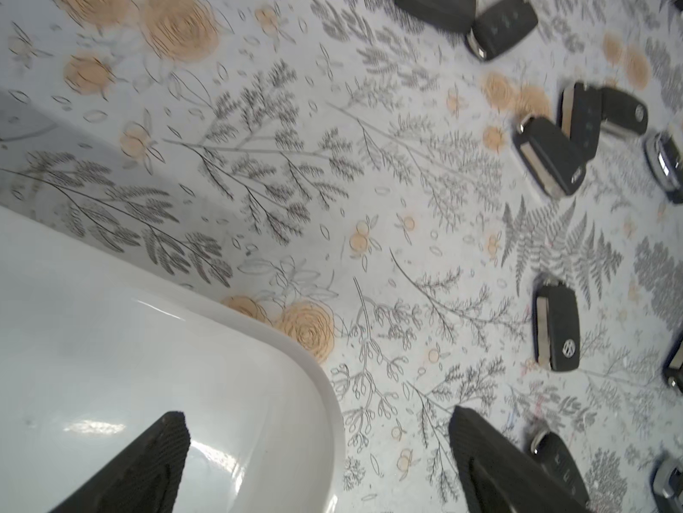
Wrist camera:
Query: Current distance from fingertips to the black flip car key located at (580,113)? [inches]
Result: 12.7
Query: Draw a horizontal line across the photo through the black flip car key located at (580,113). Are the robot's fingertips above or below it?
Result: below
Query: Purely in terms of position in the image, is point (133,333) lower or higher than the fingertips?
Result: higher
